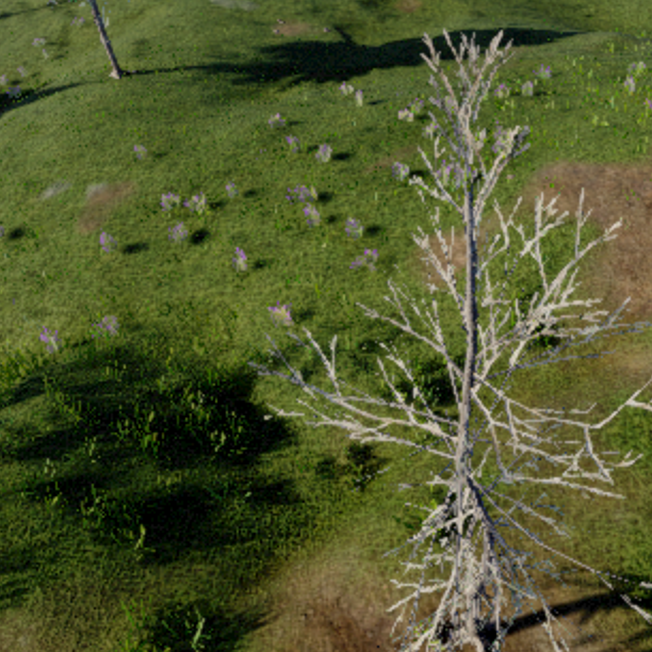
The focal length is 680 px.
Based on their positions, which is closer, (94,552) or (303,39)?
(94,552)

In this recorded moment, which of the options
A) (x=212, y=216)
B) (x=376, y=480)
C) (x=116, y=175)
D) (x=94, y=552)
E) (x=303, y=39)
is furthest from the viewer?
(x=303, y=39)

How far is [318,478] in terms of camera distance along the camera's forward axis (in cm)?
1372

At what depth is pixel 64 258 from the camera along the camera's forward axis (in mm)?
19600

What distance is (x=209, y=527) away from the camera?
12787mm

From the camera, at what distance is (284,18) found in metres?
33.2

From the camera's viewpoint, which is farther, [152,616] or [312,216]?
[312,216]

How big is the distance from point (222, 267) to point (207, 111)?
9974 millimetres

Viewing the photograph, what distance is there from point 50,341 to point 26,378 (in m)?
1.26

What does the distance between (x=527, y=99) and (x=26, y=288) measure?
1754 cm

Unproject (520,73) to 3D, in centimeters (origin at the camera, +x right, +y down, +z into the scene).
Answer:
(799, -1040, 2646)

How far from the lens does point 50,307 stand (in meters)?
18.6

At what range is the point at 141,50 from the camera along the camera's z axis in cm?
3073

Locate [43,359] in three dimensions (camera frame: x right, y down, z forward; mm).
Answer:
(-6245, 608, 15604)

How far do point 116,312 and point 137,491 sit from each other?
6.24 metres

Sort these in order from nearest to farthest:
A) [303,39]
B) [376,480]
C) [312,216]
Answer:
[376,480] < [312,216] < [303,39]

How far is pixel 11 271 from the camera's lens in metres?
19.6

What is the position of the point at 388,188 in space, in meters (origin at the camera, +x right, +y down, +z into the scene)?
(1.83, -4.08, 19.40)

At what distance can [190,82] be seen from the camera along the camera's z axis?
27.7 meters

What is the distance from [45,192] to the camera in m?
22.2

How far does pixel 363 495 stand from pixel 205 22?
2754 centimetres

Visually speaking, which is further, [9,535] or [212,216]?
[212,216]

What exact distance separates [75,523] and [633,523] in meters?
9.15
